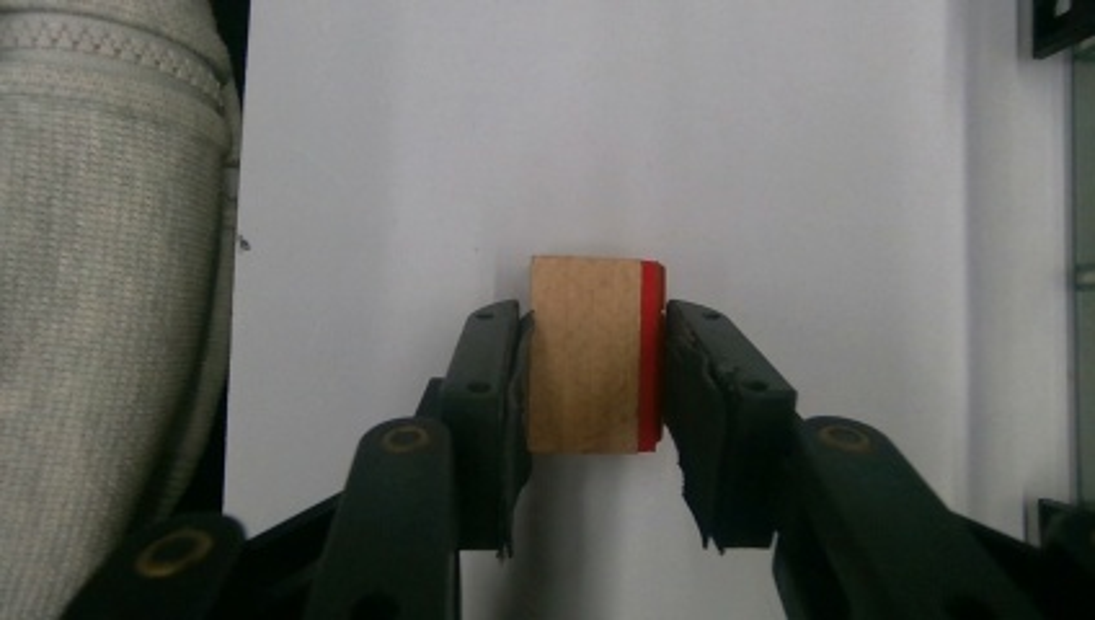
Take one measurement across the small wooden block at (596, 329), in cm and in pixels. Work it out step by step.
Actual size ~ 3.1 cm
Opposite edges: (594, 454), (598, 260)
Size in pixels = sqrt((598 - 594)**2 + (454 - 260)**2) = 194 px
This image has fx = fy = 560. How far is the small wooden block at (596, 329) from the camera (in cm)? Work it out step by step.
Depth = focal length * actual size / size in pixels = 560 * 3.1 / 194 = 8.9 cm
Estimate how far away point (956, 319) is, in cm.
12.0
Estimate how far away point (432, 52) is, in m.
0.119
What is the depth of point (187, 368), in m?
0.127
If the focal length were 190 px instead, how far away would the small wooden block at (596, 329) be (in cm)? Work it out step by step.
Depth = focal length * actual size / size in pixels = 190 * 3.1 / 194 = 3.0 cm
